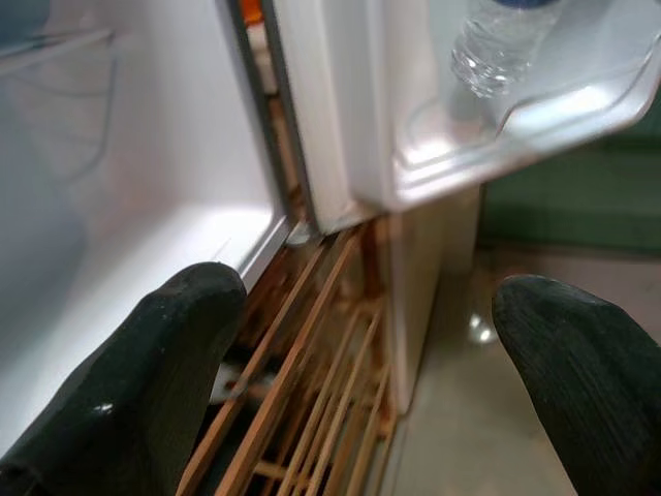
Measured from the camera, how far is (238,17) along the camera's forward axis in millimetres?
304

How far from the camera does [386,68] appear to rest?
29.7 cm

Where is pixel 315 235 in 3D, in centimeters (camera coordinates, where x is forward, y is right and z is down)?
(42.7, -2.1, -1.3)

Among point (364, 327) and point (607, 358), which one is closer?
point (607, 358)

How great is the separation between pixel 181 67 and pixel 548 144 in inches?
12.69

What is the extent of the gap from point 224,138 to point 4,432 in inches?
10.51

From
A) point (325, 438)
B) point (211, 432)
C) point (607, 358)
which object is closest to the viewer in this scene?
point (607, 358)

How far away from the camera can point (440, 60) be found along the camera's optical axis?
1.124 feet

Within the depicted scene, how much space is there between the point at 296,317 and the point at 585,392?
13.01 inches

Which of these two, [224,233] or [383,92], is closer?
[383,92]

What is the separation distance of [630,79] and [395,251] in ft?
1.057

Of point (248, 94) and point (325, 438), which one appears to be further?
point (325, 438)

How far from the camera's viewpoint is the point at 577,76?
401 millimetres

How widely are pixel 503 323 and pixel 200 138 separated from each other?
353mm

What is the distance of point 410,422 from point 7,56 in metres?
0.904

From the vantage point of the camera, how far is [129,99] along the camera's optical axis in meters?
0.383

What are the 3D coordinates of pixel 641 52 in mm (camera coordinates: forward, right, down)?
(396, 288, -185)

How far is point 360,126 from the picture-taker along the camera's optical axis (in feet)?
1.080

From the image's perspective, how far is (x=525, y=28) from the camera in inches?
13.86

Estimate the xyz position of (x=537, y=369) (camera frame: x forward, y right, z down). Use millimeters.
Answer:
(84, 40, 24)

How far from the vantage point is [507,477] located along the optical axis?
32.54 inches

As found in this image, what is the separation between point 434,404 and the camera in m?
0.946

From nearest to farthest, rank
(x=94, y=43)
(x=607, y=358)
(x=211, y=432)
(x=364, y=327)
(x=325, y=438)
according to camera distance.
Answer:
(x=607, y=358) → (x=211, y=432) → (x=94, y=43) → (x=325, y=438) → (x=364, y=327)
